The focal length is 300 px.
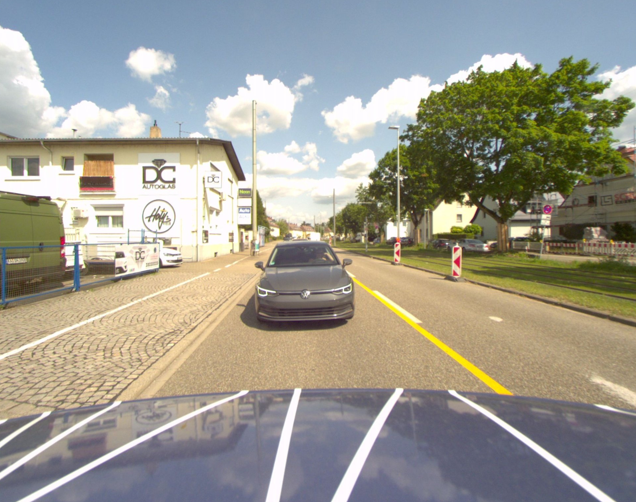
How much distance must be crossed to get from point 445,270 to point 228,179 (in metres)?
17.4

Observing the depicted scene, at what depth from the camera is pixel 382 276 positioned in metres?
12.5

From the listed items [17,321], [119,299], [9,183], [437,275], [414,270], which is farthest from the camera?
[9,183]

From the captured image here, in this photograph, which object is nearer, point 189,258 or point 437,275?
point 437,275

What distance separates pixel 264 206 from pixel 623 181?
60.8 metres

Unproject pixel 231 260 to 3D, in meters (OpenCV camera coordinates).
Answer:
(-5.85, 0.60, 19.74)

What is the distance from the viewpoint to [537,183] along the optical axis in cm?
2283

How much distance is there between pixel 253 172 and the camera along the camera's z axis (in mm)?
22936

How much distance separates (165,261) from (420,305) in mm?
11594

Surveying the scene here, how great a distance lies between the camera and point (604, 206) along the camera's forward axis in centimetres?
2953

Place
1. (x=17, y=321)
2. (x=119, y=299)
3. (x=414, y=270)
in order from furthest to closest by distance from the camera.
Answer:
(x=414, y=270) → (x=119, y=299) → (x=17, y=321)

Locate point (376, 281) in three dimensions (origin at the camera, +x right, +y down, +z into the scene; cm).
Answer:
(202, 107, 1089)

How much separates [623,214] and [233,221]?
3498 centimetres

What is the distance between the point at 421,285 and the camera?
10.2 m

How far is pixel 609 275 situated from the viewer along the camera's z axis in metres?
13.4

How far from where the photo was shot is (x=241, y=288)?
9.67 meters

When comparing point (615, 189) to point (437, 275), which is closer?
point (437, 275)

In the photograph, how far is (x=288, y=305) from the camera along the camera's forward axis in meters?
4.81

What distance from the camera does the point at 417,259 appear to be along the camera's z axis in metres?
21.6

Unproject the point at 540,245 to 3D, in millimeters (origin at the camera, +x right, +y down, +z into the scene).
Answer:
(23420, -670, 33673)

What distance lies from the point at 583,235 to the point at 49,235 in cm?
3948

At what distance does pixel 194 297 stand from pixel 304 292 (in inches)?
174
